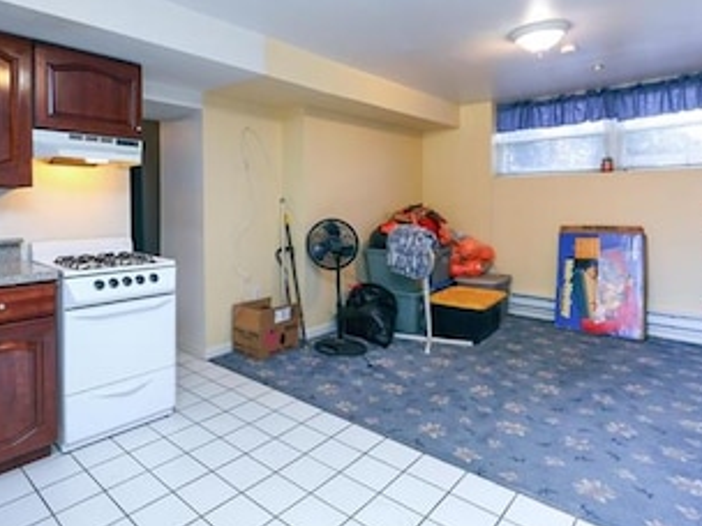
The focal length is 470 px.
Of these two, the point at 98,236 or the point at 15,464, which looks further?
the point at 98,236

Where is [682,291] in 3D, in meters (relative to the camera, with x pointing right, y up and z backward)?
(2.58, -0.17, -4.46)

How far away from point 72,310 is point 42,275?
21 centimetres

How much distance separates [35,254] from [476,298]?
340cm

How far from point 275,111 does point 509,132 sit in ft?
8.07

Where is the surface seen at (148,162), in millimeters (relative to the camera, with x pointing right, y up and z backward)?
(-1853, 917, -3896)

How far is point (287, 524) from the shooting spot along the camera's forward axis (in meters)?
1.86

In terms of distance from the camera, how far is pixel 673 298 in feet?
14.8

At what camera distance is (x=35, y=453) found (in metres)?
2.06

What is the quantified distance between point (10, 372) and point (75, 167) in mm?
1273

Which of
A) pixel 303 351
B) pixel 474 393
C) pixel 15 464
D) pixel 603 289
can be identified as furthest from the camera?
pixel 603 289

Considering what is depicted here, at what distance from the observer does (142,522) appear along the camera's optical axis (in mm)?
1791

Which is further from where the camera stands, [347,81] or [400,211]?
[400,211]

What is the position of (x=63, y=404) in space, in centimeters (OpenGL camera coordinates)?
(-139, -66, -213)

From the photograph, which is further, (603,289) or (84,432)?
(603,289)

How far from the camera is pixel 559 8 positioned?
2.68 m

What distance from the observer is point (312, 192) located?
13.3ft

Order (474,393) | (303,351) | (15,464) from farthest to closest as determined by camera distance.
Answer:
1. (303,351)
2. (474,393)
3. (15,464)

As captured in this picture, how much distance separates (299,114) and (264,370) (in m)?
2.06

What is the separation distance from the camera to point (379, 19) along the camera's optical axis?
2639mm

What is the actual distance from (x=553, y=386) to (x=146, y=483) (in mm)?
2475

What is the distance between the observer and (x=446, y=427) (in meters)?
2.69

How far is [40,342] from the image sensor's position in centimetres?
201
